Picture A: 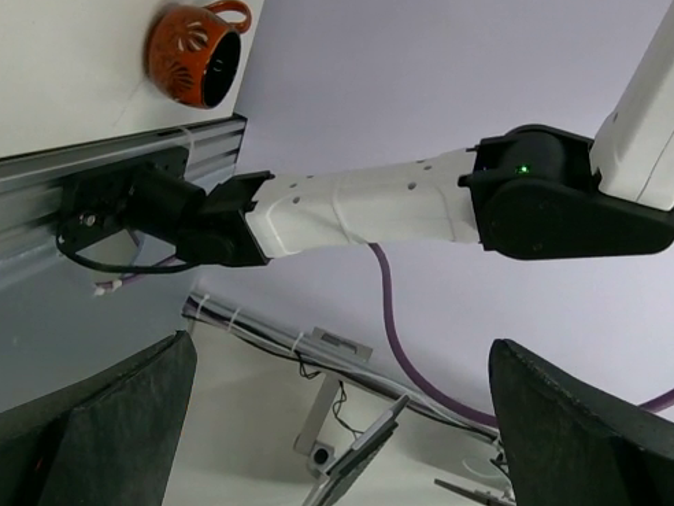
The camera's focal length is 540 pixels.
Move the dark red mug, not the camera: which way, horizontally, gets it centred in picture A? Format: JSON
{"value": "right"}
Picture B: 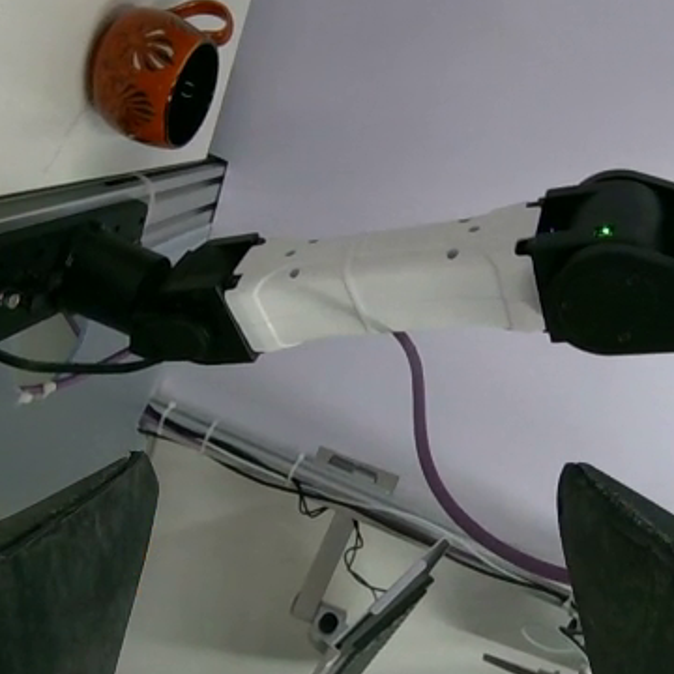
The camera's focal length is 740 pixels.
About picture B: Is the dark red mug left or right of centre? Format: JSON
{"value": "left"}
